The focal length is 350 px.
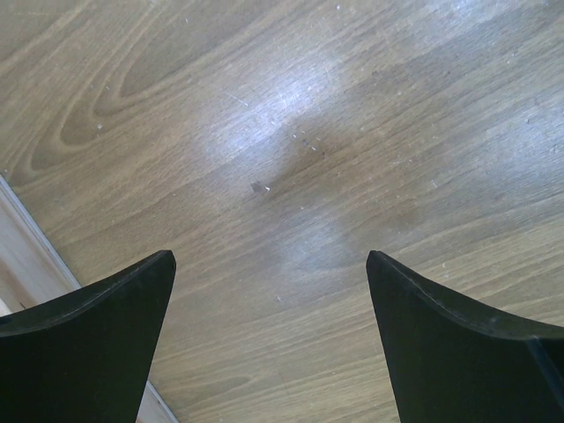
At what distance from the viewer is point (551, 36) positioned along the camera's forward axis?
152 mm

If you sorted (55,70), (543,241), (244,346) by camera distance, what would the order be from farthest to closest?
(244,346)
(55,70)
(543,241)

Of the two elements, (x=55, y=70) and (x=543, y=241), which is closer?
(x=543, y=241)

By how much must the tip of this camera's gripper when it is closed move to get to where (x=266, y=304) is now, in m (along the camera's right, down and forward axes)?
(-0.006, 0.041, 0.085)

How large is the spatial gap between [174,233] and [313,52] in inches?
5.55

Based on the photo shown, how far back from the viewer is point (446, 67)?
16.4 centimetres

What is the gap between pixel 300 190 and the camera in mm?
201

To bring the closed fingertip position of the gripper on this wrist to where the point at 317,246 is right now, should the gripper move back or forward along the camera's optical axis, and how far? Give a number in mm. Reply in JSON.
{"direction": "forward", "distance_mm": 62}

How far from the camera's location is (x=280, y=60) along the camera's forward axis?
0.588 feet

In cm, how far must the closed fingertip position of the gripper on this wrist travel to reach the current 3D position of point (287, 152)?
7.2

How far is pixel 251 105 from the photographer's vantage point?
19.0 centimetres

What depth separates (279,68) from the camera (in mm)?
181

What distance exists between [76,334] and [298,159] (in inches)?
5.56

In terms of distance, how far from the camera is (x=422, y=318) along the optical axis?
9.1 centimetres

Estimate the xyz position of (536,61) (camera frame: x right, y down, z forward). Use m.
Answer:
(0.115, -0.071, 0.156)

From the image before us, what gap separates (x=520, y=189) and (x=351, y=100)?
99mm

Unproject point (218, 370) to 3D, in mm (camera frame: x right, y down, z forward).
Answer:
(-51, 120, 265)

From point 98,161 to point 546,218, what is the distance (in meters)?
0.265

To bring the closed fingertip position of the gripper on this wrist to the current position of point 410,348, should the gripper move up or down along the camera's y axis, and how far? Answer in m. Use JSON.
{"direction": "down", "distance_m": 0.020}

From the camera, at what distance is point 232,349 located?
0.255 metres

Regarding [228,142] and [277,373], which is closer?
[228,142]

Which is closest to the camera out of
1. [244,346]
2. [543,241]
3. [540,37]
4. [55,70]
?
[540,37]

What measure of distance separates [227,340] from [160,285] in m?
0.135

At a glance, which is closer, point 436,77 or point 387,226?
point 436,77

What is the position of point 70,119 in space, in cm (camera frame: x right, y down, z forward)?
(-13.6, -6.1, 21.8)

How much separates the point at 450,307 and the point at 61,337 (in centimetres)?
9.1

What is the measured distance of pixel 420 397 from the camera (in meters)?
0.093
